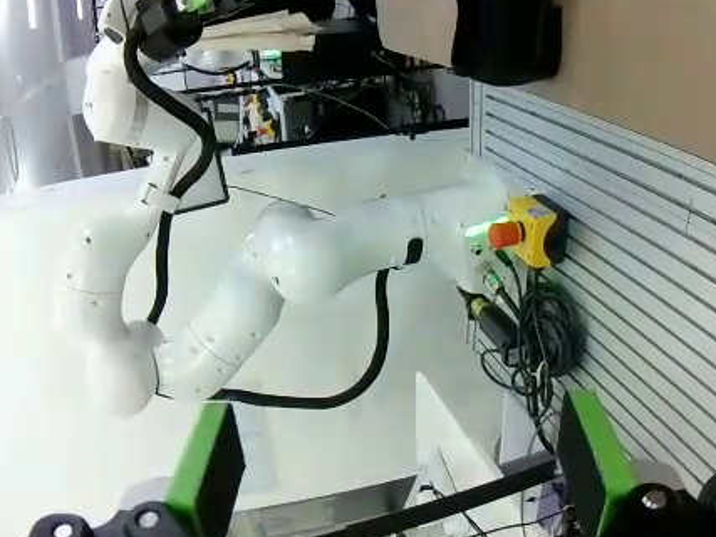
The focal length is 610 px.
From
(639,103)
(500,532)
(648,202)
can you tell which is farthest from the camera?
(500,532)

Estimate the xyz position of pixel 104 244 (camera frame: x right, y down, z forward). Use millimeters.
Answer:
(-355, -31, 800)

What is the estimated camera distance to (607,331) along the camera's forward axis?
76.4 cm

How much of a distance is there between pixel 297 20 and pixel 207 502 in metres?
2.072

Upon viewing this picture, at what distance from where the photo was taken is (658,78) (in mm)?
408

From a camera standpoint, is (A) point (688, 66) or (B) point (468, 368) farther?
(B) point (468, 368)

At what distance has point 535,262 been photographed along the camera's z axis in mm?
815

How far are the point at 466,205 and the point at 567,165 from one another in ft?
0.612

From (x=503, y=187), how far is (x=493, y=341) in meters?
0.276

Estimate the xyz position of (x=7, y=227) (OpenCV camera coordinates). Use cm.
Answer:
(-77.3, -8.1, 118.3)

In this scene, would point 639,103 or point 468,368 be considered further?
point 468,368

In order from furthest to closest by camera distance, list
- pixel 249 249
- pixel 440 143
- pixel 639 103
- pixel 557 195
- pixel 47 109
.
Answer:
pixel 47 109
pixel 440 143
pixel 249 249
pixel 557 195
pixel 639 103

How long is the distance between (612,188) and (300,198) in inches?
27.02

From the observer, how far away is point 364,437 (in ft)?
5.067

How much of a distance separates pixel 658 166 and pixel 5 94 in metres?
4.494

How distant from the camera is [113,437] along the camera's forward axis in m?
1.403

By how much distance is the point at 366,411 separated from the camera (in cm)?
151.6

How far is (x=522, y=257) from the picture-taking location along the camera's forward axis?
0.833 meters

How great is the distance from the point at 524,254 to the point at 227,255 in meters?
0.643

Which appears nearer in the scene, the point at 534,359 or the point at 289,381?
the point at 534,359

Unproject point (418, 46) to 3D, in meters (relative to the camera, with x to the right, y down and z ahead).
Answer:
(0.086, -0.322, 0.839)

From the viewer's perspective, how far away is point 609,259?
73.1cm

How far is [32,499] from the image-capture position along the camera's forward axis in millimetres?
1427
